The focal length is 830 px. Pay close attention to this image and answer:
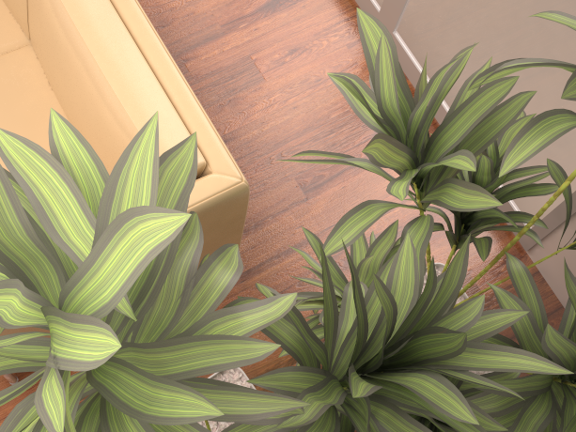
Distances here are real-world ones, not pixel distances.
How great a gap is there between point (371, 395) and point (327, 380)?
112 millimetres

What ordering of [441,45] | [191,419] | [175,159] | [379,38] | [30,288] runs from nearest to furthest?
[191,419], [30,288], [175,159], [379,38], [441,45]

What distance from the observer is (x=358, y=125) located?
3206 millimetres

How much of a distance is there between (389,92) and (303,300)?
748 millimetres

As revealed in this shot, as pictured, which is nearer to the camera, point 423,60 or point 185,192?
point 185,192

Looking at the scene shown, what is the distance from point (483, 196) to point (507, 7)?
119 centimetres

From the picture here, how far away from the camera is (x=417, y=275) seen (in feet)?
5.17

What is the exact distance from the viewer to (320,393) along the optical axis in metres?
1.57

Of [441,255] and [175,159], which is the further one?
[441,255]

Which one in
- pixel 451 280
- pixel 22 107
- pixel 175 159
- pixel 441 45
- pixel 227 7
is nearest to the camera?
pixel 175 159

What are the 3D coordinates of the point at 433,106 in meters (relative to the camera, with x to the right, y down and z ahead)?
(0.29, -0.22, 1.68)

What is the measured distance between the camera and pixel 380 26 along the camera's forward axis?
1652mm

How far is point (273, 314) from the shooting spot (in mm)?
1235

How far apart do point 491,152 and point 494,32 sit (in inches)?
33.2

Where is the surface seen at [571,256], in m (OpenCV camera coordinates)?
(0.98, 0.14, 2.85)

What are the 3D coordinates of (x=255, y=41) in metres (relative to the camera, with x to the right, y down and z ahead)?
(-0.13, -0.68, 3.28)

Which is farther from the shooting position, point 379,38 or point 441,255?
point 441,255

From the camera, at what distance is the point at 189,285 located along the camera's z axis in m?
1.32

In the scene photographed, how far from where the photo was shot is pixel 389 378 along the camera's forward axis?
1578mm

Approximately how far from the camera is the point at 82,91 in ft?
7.63

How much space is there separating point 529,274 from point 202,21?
1.90 meters

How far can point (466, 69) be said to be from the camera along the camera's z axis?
2.90 meters

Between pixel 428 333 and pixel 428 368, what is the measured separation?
0.09m
